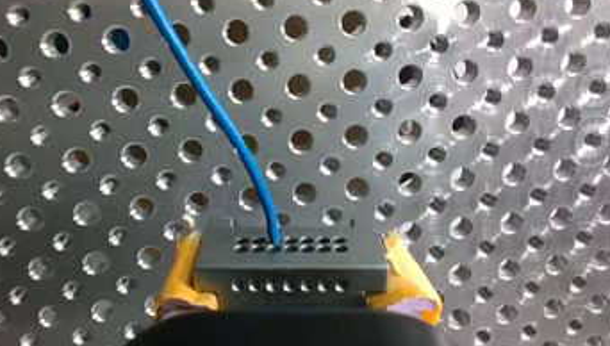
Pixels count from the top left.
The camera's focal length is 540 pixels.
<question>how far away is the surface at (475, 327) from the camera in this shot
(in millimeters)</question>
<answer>Approx. 227 millimeters</answer>
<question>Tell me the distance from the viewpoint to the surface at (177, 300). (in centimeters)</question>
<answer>Approx. 11.2 centimeters</answer>
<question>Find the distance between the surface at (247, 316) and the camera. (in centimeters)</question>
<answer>Approx. 8.3 centimeters</answer>
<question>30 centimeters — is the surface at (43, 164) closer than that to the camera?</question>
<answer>Yes</answer>
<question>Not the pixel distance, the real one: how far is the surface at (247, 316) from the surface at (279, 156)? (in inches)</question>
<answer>Approx. 4.6 inches</answer>
